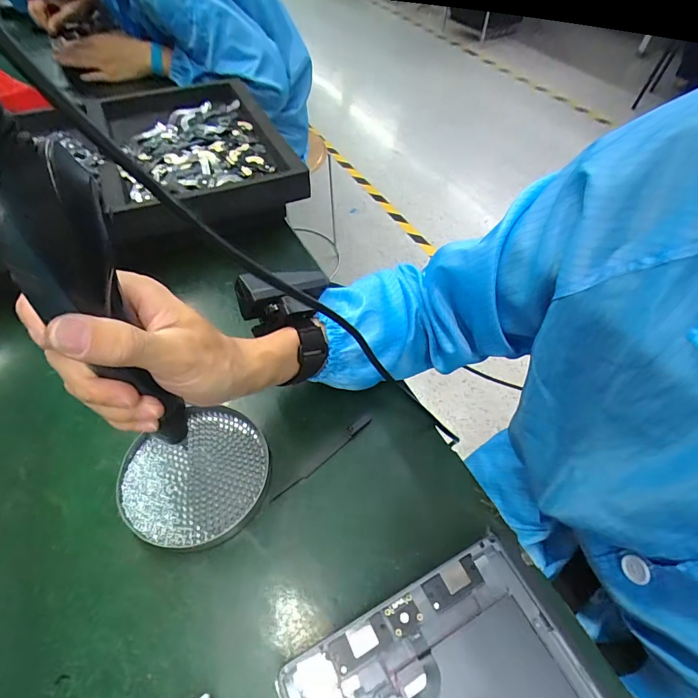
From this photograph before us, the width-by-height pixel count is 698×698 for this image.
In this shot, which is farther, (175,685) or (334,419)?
(334,419)

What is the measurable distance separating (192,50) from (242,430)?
70.5 cm

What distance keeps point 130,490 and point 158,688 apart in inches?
5.08

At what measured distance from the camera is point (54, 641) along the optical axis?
0.867 feet

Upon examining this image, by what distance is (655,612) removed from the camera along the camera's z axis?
0.275m

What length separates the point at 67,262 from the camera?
16.7cm

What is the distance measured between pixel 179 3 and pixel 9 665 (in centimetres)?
83.4

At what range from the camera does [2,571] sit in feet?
0.929

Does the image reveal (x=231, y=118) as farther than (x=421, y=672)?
Yes

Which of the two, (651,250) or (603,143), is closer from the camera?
(651,250)

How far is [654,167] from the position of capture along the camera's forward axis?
202 millimetres

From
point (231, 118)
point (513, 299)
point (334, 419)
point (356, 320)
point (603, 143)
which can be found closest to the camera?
point (603, 143)

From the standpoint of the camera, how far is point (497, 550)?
0.927ft

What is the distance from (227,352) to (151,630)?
0.647 ft

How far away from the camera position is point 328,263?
1.678m

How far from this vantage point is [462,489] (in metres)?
0.339

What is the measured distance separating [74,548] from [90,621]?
5.3cm

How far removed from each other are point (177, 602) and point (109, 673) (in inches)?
2.01

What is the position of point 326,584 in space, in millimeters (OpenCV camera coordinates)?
(-17, 171, 290)

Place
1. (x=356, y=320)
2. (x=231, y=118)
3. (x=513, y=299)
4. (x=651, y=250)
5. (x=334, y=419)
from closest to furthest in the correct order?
(x=651, y=250), (x=513, y=299), (x=356, y=320), (x=334, y=419), (x=231, y=118)

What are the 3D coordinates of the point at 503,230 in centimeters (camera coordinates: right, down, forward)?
(11.4, -8.8, 29.6)

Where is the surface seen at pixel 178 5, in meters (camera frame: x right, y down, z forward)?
(-0.268, -0.539, 0.626)

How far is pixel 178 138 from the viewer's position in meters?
0.542
